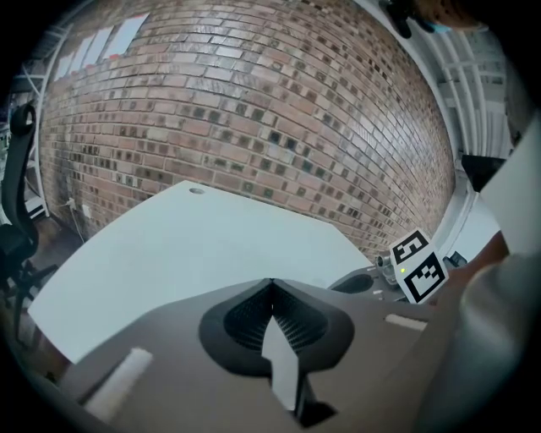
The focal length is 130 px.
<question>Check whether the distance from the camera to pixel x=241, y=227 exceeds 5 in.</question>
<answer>Yes</answer>
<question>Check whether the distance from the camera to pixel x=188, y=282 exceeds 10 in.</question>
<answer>No</answer>
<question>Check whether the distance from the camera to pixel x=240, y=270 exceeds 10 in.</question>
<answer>No</answer>
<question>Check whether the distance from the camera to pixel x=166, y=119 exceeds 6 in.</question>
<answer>Yes</answer>
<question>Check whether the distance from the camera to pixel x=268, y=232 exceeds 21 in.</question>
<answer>No</answer>
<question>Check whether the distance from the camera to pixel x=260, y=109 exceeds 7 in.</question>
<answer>Yes</answer>
